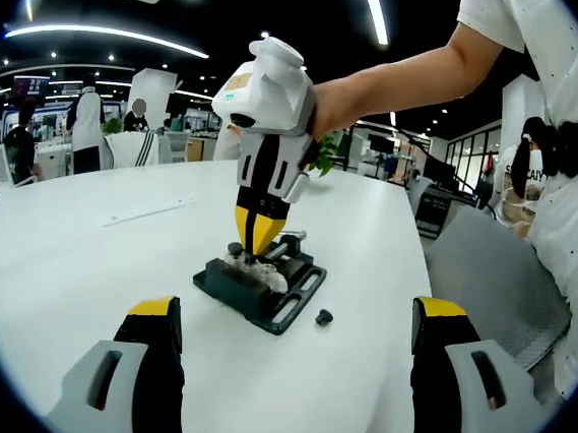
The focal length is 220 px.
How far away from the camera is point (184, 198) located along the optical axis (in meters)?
0.562

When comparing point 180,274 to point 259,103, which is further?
point 180,274

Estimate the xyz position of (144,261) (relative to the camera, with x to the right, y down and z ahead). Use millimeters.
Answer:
(-221, 71, 271)

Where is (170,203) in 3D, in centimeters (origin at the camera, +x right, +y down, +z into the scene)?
(-31.1, -3.1, 50.0)

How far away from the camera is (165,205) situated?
1.584 ft

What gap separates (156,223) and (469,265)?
62.6cm

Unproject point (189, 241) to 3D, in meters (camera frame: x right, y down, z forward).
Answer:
(-0.182, 0.046, 0.363)

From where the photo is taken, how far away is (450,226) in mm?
411

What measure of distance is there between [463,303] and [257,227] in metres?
0.337

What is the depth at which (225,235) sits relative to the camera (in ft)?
1.365

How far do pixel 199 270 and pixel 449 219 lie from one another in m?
3.196

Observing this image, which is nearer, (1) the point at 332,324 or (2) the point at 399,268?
(1) the point at 332,324

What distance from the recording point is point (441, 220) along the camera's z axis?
252.9cm

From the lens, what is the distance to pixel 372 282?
338 mm

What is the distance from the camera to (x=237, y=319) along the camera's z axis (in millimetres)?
219

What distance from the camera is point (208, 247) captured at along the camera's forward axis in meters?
0.358

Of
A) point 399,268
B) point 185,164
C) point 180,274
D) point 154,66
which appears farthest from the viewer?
point 154,66

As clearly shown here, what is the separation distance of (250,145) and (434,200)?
3111 millimetres

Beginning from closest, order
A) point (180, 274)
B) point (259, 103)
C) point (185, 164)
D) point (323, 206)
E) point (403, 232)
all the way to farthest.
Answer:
point (259, 103)
point (180, 274)
point (403, 232)
point (323, 206)
point (185, 164)

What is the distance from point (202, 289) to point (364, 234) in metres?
0.441

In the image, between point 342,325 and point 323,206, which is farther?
point 323,206

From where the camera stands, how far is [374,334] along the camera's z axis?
22.1 cm

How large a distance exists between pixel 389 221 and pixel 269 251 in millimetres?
554
